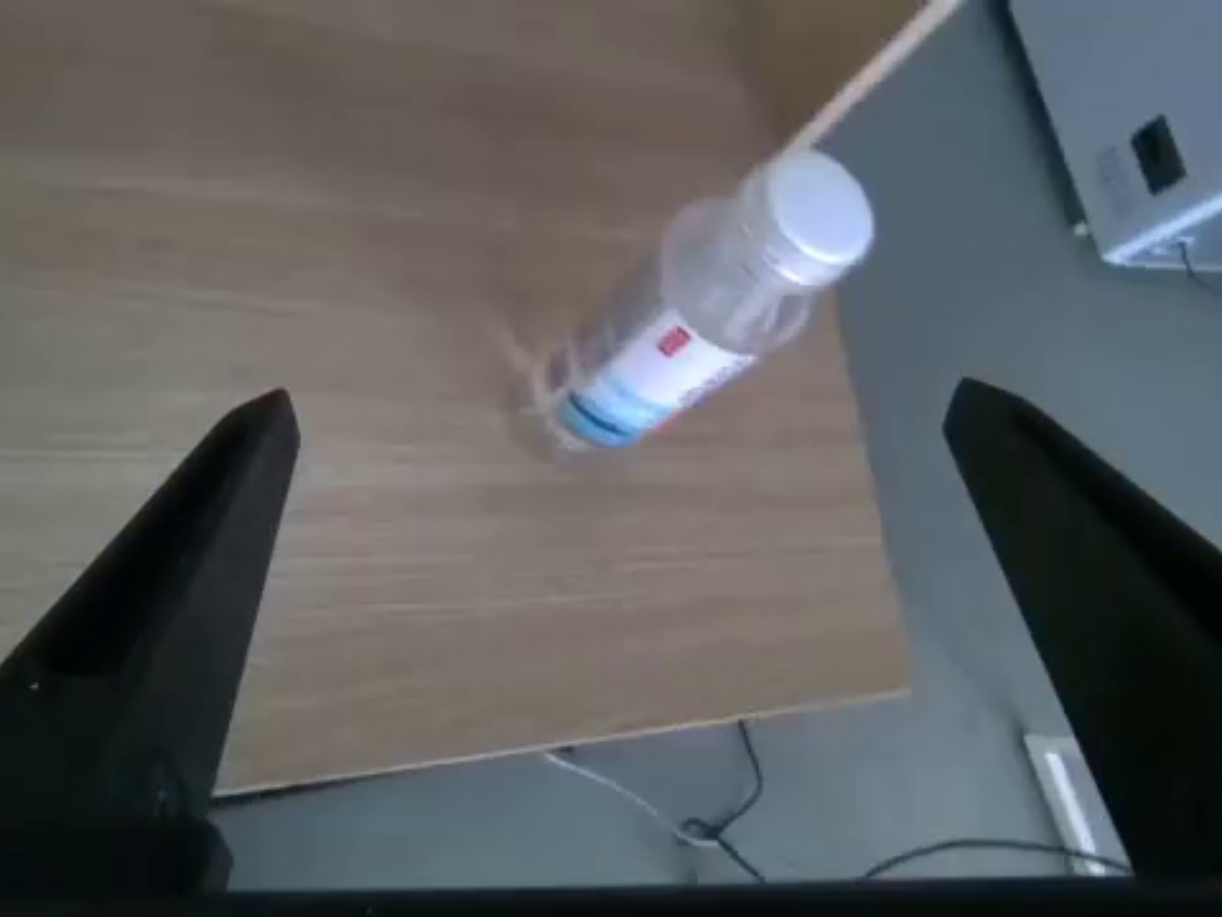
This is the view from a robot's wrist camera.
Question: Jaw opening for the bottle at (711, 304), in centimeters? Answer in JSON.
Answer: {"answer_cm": 5.1}

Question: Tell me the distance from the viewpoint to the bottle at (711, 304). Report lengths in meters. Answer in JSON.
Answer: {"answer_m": 0.270}

